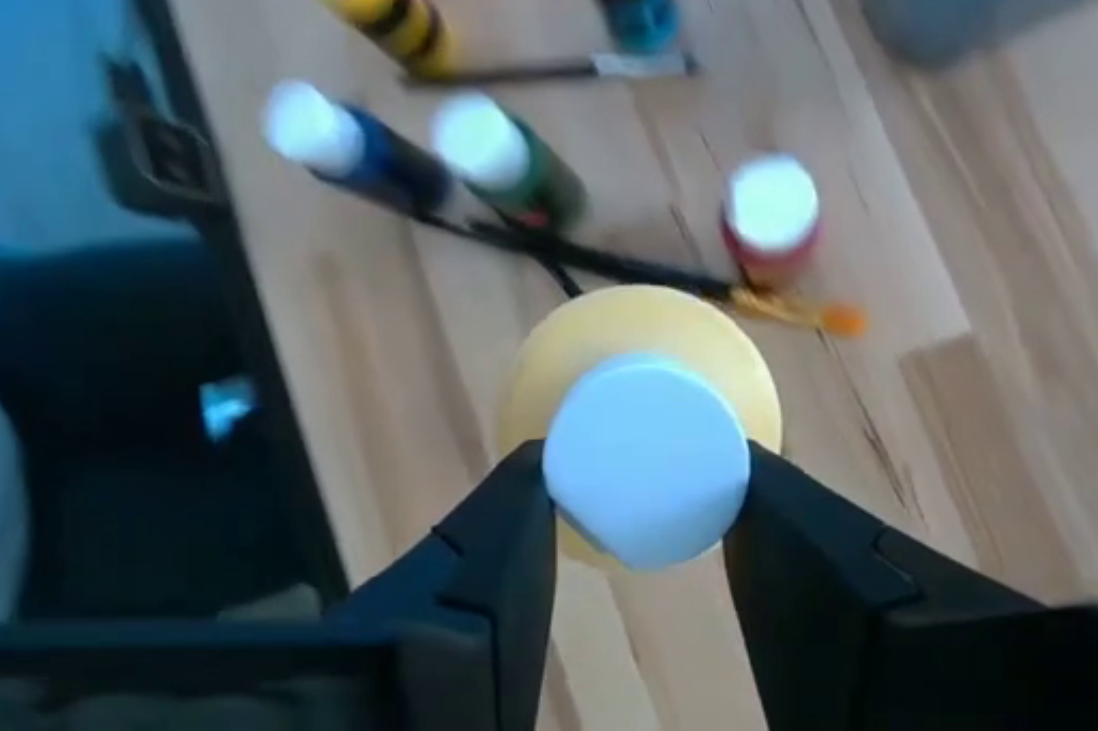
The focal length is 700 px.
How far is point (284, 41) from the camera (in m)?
0.377
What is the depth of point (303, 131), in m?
0.257
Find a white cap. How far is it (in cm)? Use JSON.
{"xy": [646, 449], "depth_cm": 8.9}
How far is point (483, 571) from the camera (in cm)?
6.4
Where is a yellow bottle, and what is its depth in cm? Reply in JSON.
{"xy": [380, 13], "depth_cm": 29.8}
